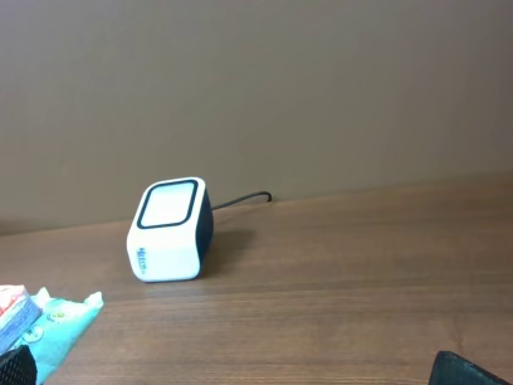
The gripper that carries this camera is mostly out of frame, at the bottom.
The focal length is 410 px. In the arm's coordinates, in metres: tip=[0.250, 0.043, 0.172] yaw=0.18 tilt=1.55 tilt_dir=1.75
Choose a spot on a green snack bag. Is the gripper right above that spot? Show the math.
Green snack bag: at (53, 334)
Where the gripper would land: below the image
Gap right in the image ~ -0.134 m
Gap up in the image ~ 0.131 m
Image right, in the arm's axes = (cos(yaw), sin(yaw)) = (cos(0.18), sin(0.18)) = (0.984, 0.179)
Image up, in the arm's axes = (-sin(yaw), cos(yaw)) = (-0.179, 0.984)
Move = gap right * image right + gap up * image up = -0.134 * (0.984, 0.179) + 0.131 * (-0.179, 0.984) = (-0.155, 0.105) m
Target = tip + move = (0.250, 0.043) + (-0.155, 0.105) = (0.095, 0.148) m
Distance to move = sqrt((-0.155)**2 + 0.105**2) = 0.187 m
Lined up (within 0.02 m)? 0.187 >= 0.02, so no
